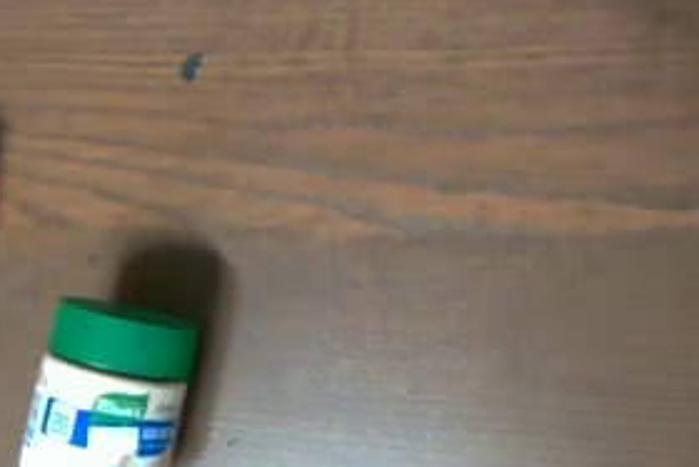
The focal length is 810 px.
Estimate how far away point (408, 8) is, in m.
0.388
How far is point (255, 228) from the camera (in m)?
0.401
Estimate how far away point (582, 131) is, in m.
0.362
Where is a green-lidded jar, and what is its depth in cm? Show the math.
Location: (121, 350)
Opposite edges: (35, 387), (175, 422)
Apparent size = √((175 - 35)² + (422 - 387)²) = 144 px
True size ≈ 6.3 cm
Depth = focal length · true size / apparent size = 810 · 6.3 / 144 = 35.4 cm
